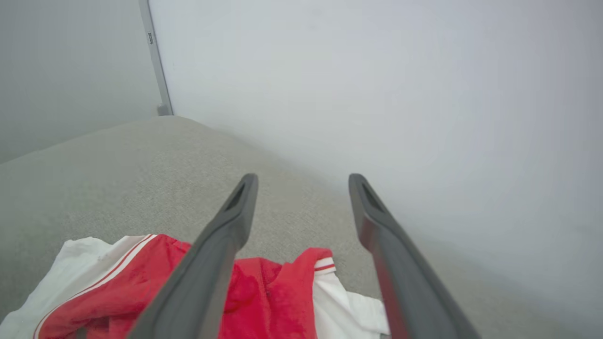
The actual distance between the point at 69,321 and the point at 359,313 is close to 28.1 centimeters.
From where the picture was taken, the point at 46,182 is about 36.5 centimeters away.
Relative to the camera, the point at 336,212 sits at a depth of 38.8 centimeters.
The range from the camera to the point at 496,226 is 40.6 centimeters.
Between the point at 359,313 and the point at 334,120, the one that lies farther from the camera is the point at 334,120.
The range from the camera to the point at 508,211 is 38.6 centimeters.
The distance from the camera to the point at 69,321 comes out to 19.2 centimeters.
